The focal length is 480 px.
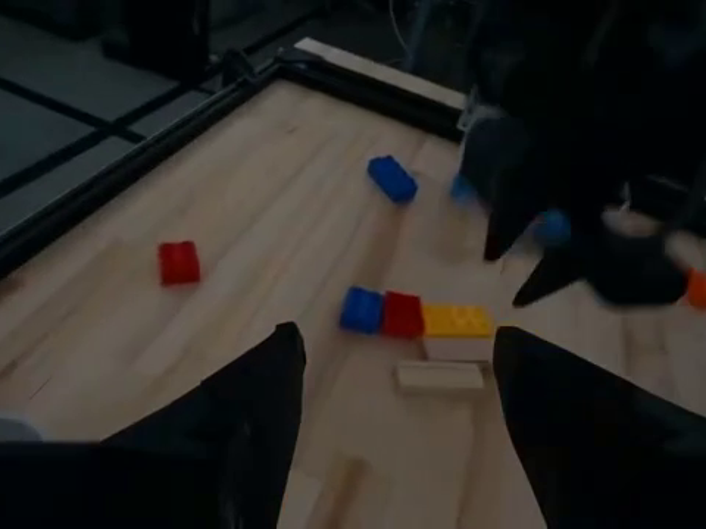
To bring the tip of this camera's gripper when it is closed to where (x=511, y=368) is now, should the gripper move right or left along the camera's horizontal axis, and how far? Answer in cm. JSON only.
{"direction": "right", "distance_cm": 2.0}

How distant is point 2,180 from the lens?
1646 mm

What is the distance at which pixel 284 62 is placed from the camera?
0.73 metres

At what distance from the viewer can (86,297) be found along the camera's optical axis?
0.38 meters

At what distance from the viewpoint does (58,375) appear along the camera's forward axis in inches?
13.06

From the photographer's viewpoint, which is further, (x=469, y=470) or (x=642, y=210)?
(x=642, y=210)

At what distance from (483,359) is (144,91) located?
233.3 cm

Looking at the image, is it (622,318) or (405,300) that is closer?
(405,300)

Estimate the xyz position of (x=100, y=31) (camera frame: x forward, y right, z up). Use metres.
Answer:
(2.429, -1.281, 1.185)

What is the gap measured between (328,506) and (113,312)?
22.2 centimetres

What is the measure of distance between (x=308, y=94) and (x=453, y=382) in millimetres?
505

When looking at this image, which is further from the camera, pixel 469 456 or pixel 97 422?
pixel 469 456

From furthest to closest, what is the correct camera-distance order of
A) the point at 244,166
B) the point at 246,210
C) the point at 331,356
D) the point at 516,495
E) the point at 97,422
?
the point at 244,166, the point at 246,210, the point at 331,356, the point at 516,495, the point at 97,422

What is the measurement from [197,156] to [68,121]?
1798 mm

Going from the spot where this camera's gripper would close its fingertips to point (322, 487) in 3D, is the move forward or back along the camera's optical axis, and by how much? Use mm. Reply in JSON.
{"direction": "forward", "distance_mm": 206}

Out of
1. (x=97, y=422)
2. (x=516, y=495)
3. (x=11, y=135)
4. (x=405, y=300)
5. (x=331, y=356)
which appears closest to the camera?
(x=97, y=422)

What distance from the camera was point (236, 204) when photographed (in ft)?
1.65

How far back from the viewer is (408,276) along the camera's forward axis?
1.566 feet

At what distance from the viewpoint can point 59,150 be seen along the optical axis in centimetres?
182.1

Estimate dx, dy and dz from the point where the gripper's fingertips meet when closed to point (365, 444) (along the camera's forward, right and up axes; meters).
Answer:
(0.233, -0.003, -0.110)

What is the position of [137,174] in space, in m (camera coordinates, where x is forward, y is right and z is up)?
(0.494, -0.222, 0.093)

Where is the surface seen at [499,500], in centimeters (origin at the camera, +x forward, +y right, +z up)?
(33.3, 10.4, -16.8)

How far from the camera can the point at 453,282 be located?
48.6cm

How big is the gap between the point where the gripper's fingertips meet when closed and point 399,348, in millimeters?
307

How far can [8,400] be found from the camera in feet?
1.03

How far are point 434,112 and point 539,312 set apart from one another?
1.267 feet

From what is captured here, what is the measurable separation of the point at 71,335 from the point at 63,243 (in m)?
0.10
